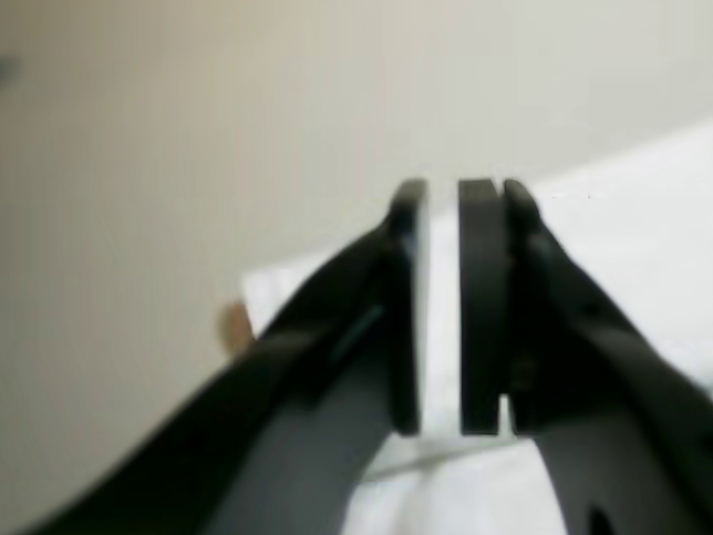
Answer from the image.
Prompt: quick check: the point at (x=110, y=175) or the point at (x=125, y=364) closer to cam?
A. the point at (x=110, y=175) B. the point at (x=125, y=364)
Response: B

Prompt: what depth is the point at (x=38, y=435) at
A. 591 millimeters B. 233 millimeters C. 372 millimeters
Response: B

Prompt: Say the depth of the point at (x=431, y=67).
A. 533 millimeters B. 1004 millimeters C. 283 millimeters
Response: C

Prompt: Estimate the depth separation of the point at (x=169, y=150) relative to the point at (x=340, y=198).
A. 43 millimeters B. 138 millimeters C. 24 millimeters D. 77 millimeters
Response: A

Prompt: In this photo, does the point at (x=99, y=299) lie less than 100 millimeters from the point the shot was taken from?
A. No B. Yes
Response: A

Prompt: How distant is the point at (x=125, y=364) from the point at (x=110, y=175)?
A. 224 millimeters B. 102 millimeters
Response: B

